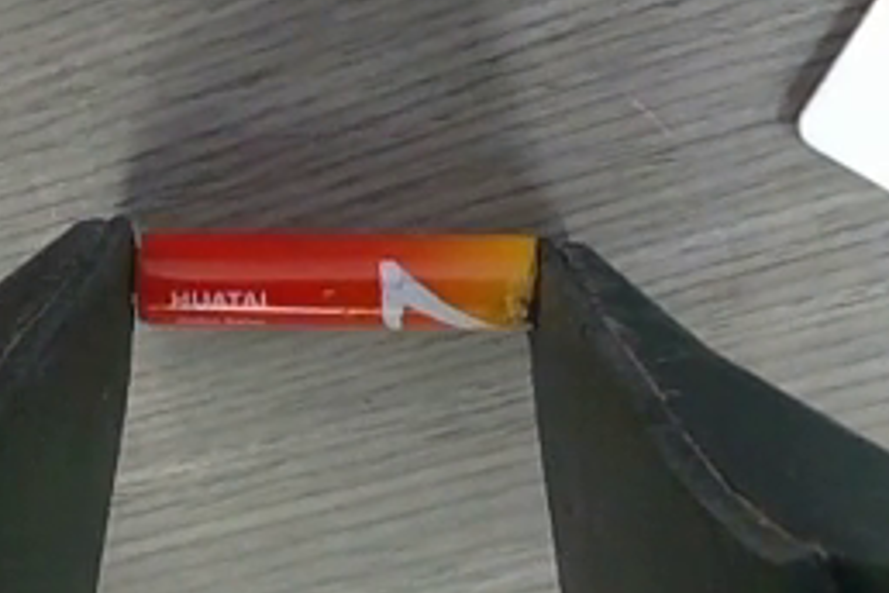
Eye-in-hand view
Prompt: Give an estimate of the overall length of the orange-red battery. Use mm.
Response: approx. 42 mm

